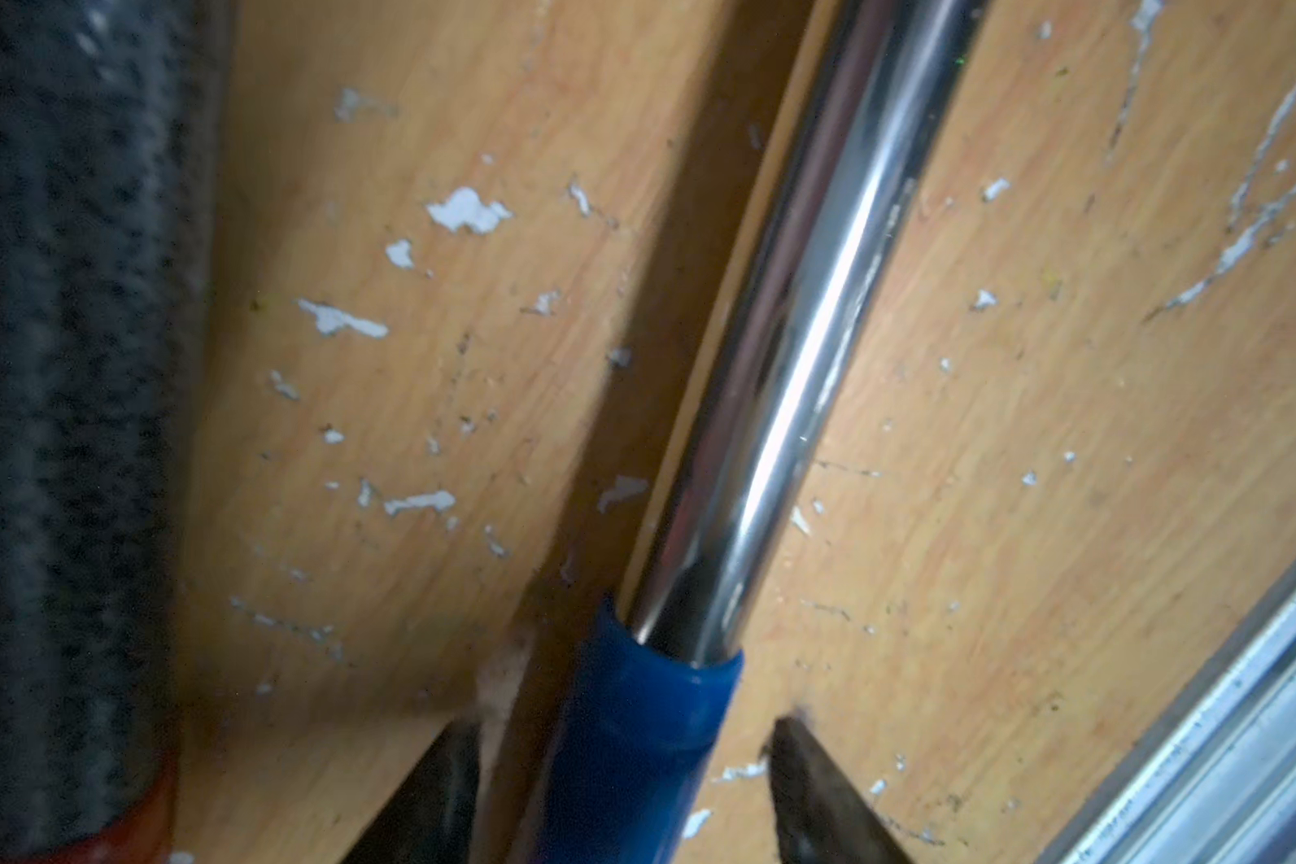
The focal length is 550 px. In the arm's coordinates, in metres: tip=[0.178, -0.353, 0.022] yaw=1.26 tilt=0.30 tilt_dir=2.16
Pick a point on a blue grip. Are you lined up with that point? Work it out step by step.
Blue grip: at (641, 745)
Spot straight below the gripper: (593, 689)
Gap right in the picture ≈ 0.002 m
Gap up in the picture ≈ 0.009 m (measured parallel to the ground, though from here the point appears below the landing spot)
Picture right, in the arm's axes = (cos(yaw), sin(yaw)) = (cos(1.26), sin(1.26)) = (0.306, 0.952)
Picture up, in the arm's axes = (-sin(yaw), cos(yaw)) = (-0.952, 0.306)
Move = gap right × picture right + gap up × picture up = 0.002 × (0.306, 0.952) + 0.009 × (-0.952, 0.306) = (-0.008, 0.005) m
Goal = tip + move = (0.178, -0.353) + (-0.008, 0.005) = (0.170, -0.348) m
Distance to move = √((-0.008)² + 0.005²) = 0.009 m
Lined up (within 0.02 m)? 0.009 < 0.02, so yes
